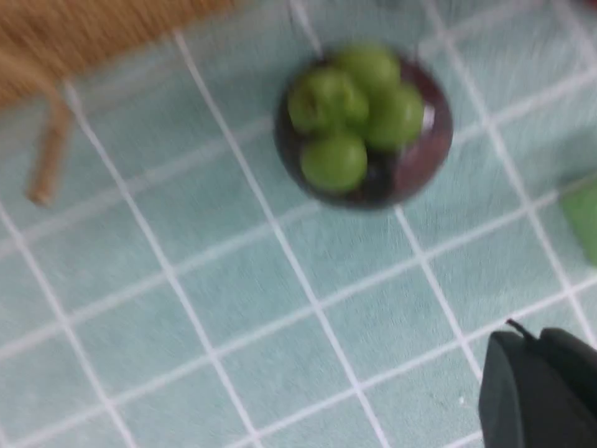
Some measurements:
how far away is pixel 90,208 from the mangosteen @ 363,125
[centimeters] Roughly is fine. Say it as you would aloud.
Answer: thirteen centimetres
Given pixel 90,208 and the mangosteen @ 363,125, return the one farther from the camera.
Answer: pixel 90,208
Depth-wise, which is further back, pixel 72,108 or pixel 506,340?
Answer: pixel 72,108
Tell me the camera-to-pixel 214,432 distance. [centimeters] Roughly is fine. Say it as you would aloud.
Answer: twenty-four centimetres
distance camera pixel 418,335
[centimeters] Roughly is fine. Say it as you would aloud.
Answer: twenty-four centimetres
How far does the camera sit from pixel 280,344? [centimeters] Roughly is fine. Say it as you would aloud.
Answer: twenty-four centimetres
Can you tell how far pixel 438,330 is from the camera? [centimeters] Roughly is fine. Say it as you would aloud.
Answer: twenty-four centimetres
